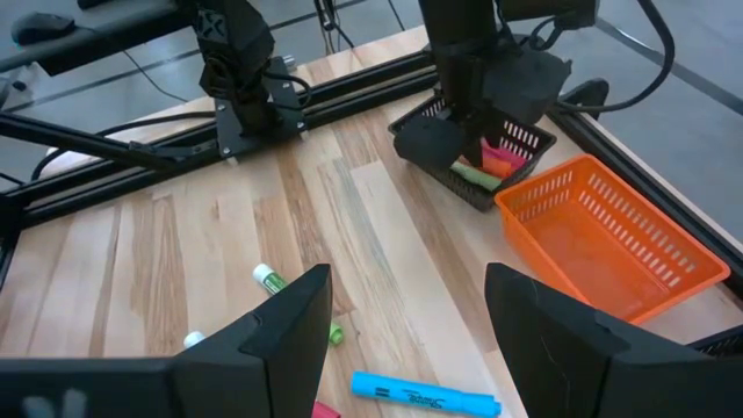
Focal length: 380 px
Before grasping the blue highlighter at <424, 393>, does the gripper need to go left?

no

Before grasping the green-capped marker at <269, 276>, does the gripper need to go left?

yes

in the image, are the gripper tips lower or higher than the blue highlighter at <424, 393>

higher

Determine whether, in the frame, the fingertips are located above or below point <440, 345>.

above

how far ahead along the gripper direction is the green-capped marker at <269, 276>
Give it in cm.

24.5cm

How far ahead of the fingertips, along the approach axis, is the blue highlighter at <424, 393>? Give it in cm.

13.6cm

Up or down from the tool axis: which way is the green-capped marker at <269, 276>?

down

